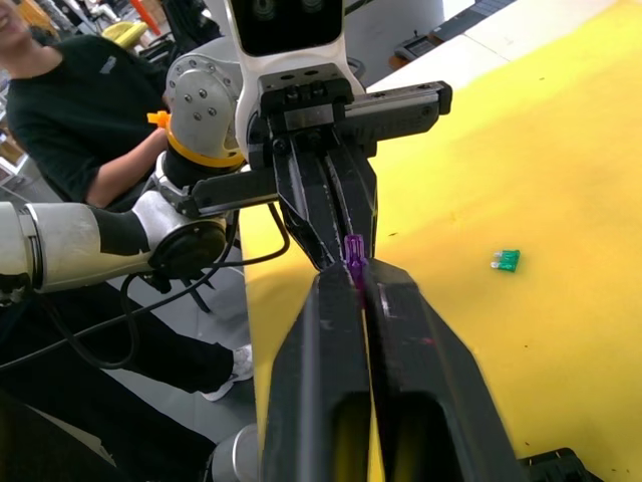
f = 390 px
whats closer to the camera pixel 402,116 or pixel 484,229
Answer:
pixel 402,116
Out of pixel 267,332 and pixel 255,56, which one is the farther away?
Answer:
pixel 267,332
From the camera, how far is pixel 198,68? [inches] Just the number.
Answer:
9.4
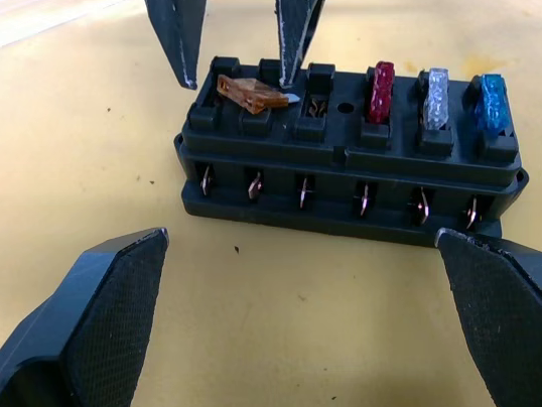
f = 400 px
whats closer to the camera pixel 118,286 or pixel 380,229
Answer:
pixel 118,286
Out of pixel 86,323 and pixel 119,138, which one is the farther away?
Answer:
pixel 119,138
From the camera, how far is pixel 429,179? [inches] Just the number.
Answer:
4.2
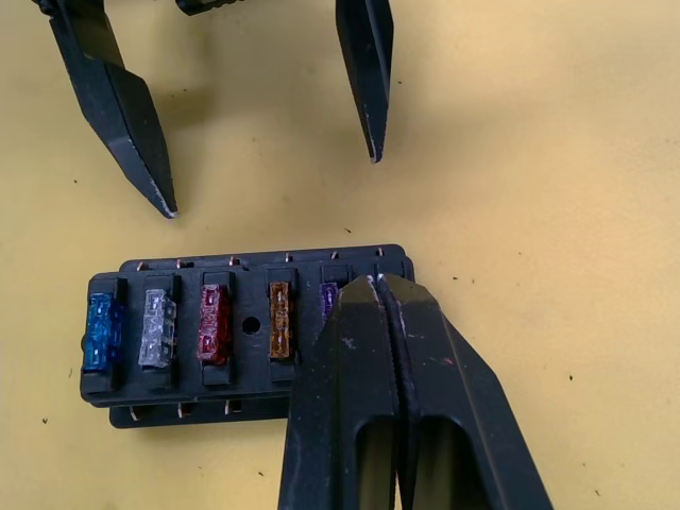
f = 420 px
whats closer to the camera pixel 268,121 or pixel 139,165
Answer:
pixel 139,165
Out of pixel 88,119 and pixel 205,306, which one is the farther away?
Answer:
pixel 88,119
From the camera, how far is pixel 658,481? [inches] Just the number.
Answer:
4.6
